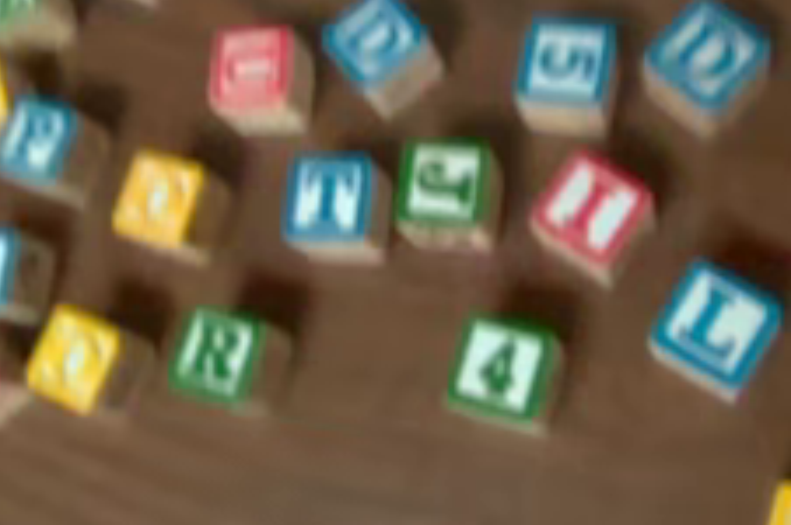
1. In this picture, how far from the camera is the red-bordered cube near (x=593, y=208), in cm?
37.0 cm
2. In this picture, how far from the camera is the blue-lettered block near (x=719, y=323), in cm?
34.7 cm
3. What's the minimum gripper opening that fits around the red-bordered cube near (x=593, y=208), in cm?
3.4 cm
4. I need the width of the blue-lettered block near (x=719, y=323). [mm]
31 mm
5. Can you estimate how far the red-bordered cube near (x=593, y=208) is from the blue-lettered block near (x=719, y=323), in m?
0.053 m
